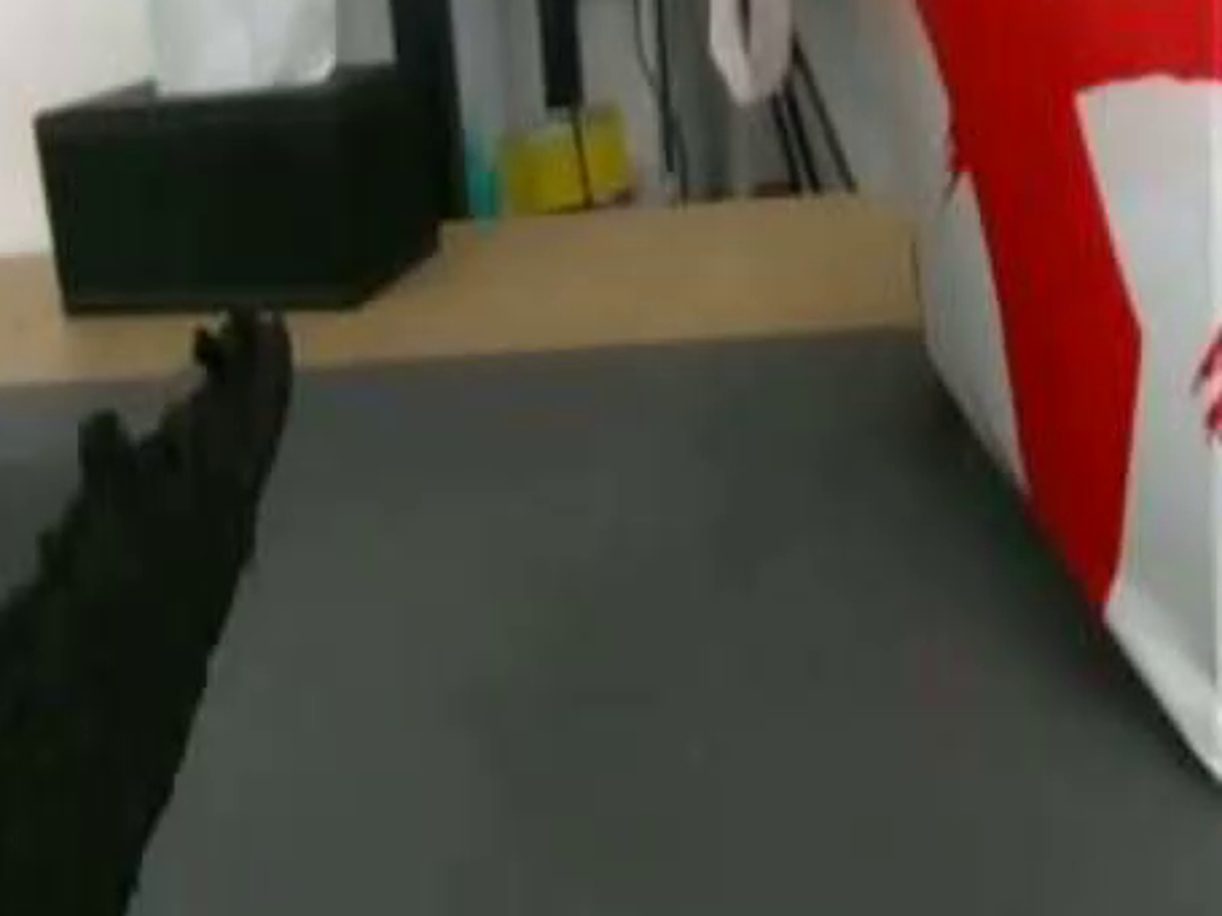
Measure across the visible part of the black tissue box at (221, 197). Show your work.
True size ≈ 22.3 cm
Endpoints: (49, 211), (429, 181)
Size in pixels = √((429 − 49)² + (211 − 181)²) = 381 px
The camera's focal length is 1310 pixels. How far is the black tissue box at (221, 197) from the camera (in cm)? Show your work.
Depth = focal length × true size ÷ size in pixels = 1310 × 22.3 ÷ 381 = 76.7 cm
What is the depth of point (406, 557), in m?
0.487
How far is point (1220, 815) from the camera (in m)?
0.332
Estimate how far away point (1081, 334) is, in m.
0.341
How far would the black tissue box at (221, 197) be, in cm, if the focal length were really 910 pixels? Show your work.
Depth = focal length × true size ÷ size in pixels = 910 × 22.3 ÷ 381 = 53.3 cm
